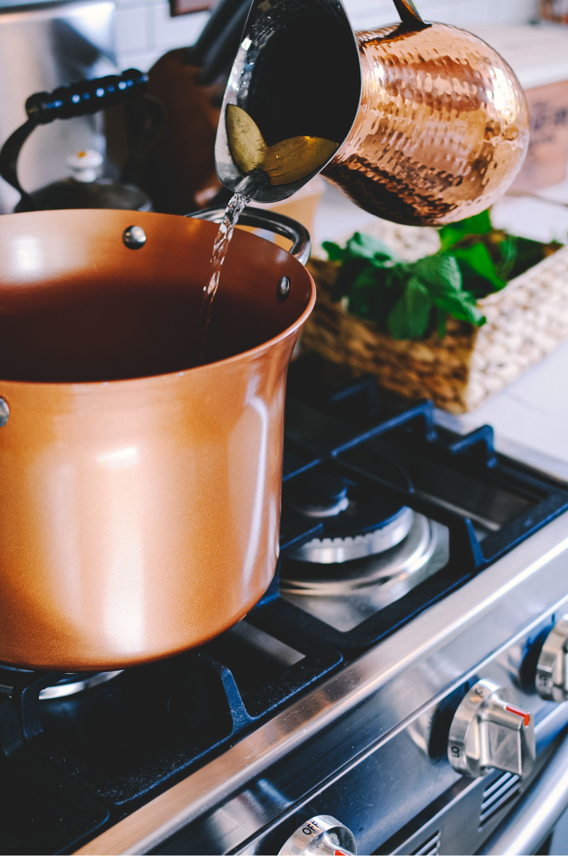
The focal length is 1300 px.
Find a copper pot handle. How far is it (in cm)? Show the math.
Pixel: (269, 225)
Opposite edges: (186, 214), (310, 240)
Span in the image = sqrt((310 - 186)**2 + (240 - 214)**2) = 127 px
Actual span ~ 9.1 cm
Distance from the camera = focal length * actual span / span in the image = 1300 * 9.1 / 127 = 93.1 cm
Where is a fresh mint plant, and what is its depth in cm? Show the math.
Pixel: (424, 278)
Opposite edges: (332, 295), (515, 259)
Span in the image = sqrt((515 - 332)**2 + (295 - 259)**2) = 187 px
Actual span ~ 18.3 cm
Distance from the camera = focal length * actual span / span in the image = 1300 * 18.3 / 187 = 127.2 cm
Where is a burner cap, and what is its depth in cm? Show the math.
Pixel: (346, 518)
Opposite edges: (286, 501), (405, 536)
Span in the image = sqrt((405 - 286)**2 + (536 - 501)**2) = 124 px
Actual span ~ 10.1 cm
Distance from the camera = focal length * actual span / span in the image = 1300 * 10.1 / 124 = 105.9 cm
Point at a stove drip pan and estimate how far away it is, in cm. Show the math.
Pixel: (366, 577)
Opposite edges: (292, 603), (448, 546)
Span in the image = sqrt((448 - 292)**2 + (603 - 546)**2) = 166 px
Actual span ~ 13.0 cm
Distance from the camera = focal length * actual span / span in the image = 1300 * 13.0 / 166 = 101.8 cm
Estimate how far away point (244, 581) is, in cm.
84.2
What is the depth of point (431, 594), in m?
0.960
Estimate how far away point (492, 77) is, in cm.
93.1
